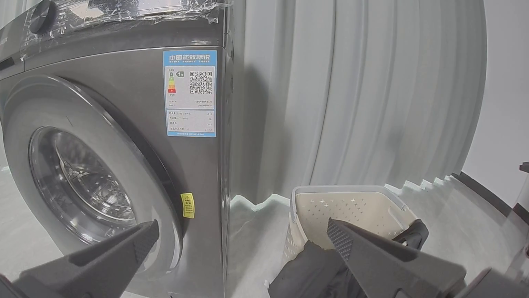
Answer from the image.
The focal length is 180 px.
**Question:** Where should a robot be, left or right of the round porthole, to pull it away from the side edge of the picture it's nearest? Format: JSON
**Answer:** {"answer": "right"}

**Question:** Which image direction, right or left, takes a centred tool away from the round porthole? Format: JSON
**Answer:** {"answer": "right"}

